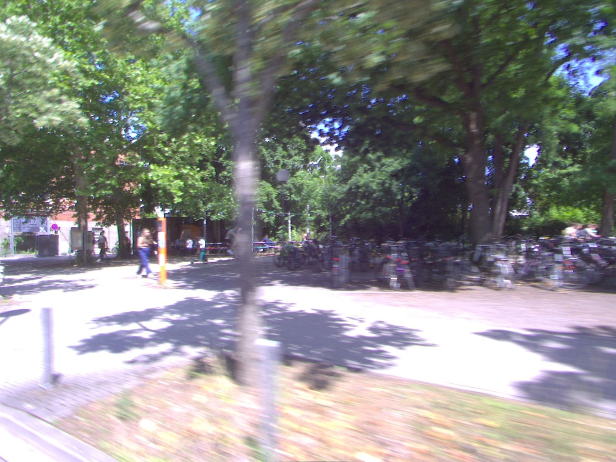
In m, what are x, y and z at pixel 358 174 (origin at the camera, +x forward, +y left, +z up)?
(23.85, -3.22, 3.41)

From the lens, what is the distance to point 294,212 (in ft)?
112

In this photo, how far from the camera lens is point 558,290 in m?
8.16

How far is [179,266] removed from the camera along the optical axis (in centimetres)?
1639

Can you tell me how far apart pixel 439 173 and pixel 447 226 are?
7.91 m

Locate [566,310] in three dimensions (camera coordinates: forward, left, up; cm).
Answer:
(633, -441, -130)

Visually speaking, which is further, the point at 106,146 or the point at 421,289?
the point at 106,146

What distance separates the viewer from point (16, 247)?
33065 mm

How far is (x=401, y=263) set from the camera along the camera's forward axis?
856 centimetres

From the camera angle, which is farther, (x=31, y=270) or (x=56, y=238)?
(x=56, y=238)

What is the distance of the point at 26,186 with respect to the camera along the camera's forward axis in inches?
874

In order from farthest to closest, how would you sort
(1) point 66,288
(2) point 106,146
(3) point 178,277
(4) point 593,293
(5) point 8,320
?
(2) point 106,146 → (3) point 178,277 → (1) point 66,288 → (4) point 593,293 → (5) point 8,320

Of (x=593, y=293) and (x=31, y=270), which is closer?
(x=593, y=293)

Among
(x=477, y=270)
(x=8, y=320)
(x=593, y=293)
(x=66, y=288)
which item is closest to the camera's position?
(x=8, y=320)

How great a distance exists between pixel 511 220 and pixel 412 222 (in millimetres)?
7373

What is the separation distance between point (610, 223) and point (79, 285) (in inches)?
999

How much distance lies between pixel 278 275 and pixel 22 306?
6.66 metres

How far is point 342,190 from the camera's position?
24149 millimetres

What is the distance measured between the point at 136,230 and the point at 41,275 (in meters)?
21.5

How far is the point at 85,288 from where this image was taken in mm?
10017

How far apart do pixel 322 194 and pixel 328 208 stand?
1.82m

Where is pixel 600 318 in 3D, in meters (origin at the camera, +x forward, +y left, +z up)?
(5.77, -4.57, -1.32)

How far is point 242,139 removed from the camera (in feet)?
10.8
